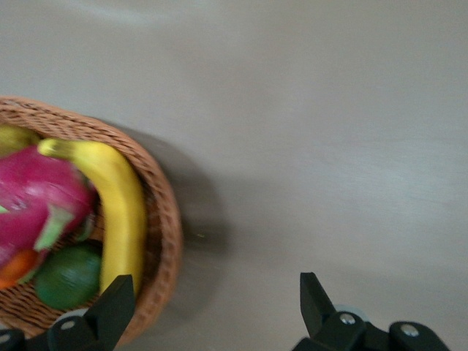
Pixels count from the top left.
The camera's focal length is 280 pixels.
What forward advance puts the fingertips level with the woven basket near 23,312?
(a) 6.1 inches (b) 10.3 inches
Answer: a
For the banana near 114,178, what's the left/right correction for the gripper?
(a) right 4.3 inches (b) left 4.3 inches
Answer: b
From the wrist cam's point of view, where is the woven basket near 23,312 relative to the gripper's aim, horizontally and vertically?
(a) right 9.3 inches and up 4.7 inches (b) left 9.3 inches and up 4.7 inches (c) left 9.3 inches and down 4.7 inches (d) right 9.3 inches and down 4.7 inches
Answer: c
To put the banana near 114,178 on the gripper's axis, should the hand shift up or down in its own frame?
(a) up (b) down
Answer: a
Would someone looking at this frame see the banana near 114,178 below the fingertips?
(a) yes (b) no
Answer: b
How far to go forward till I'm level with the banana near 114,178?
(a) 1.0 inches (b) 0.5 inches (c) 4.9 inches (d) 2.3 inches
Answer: c
